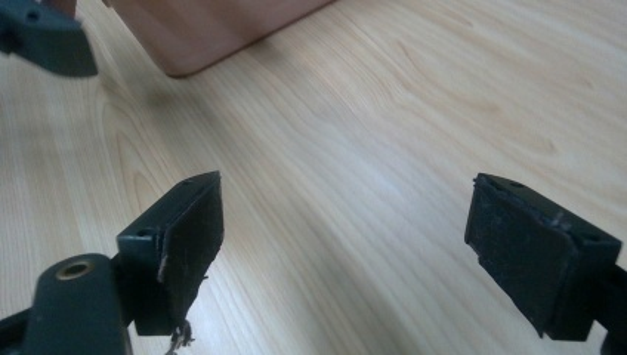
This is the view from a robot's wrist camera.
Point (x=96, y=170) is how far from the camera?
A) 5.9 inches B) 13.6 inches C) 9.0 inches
C

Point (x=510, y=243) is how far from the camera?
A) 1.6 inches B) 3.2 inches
B

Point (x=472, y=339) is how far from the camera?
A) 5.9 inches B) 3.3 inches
A

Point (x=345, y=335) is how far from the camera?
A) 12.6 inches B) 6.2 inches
B

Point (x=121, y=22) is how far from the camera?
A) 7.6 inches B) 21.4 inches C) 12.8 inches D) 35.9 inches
C

